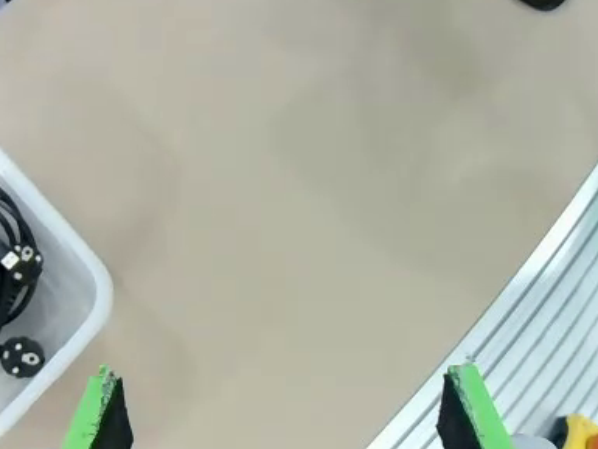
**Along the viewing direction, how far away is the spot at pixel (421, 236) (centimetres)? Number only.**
56.1

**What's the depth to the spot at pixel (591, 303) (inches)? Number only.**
29.5

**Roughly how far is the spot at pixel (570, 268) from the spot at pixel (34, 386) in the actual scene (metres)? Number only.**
0.706

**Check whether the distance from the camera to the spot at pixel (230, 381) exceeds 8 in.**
Yes.

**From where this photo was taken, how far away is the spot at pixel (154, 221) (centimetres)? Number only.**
51.7

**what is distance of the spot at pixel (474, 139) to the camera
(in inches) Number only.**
23.5

